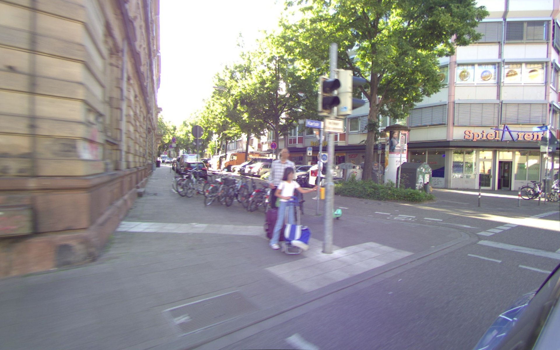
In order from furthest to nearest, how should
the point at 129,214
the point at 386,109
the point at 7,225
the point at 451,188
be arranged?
the point at 451,188, the point at 386,109, the point at 129,214, the point at 7,225

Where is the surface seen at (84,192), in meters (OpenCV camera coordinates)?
(-2.69, 0.28, 4.06)

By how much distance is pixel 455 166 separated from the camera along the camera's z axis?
22.6 meters

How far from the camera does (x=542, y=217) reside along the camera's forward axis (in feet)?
30.4

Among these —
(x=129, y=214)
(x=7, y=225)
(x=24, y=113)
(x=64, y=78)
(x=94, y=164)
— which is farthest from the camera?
(x=129, y=214)

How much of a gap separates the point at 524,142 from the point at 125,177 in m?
25.5

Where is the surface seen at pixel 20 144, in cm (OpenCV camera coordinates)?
(-327, -34, 371)

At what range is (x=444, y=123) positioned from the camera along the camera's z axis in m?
22.9

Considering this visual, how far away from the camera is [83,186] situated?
13.3 ft

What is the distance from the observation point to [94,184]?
14.3 ft

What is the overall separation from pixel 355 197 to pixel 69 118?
1213cm

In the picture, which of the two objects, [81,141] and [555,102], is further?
[555,102]

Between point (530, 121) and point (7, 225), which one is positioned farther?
point (530, 121)

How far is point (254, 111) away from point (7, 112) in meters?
22.1

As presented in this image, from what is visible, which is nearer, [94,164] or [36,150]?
[36,150]

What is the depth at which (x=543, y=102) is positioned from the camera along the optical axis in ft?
70.2

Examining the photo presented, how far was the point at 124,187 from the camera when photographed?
801 cm

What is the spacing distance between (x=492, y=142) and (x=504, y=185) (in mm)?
4614

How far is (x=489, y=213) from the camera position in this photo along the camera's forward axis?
1004cm

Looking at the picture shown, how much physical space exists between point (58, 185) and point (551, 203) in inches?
745

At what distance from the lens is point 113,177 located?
5.88 metres

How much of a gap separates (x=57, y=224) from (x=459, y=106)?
25.5 meters

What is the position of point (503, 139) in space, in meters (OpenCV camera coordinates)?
(16.47, -2.22, 20.95)
